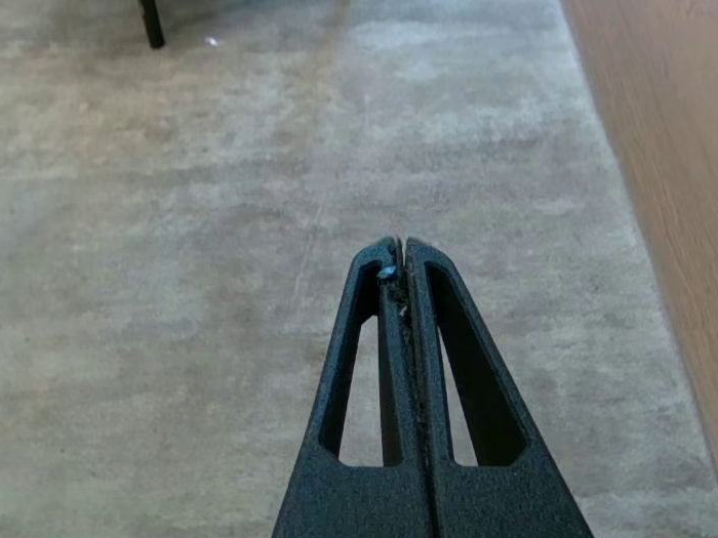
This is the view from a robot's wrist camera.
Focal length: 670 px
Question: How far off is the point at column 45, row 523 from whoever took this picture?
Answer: approximately 721 mm

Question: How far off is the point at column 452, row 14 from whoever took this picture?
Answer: approximately 1247 mm

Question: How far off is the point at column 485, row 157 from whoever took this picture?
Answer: approximately 1025 mm

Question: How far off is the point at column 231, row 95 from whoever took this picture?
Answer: approximately 1139 mm

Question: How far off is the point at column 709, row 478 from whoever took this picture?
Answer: approximately 719 mm

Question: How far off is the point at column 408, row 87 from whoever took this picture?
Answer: approximately 1132 mm

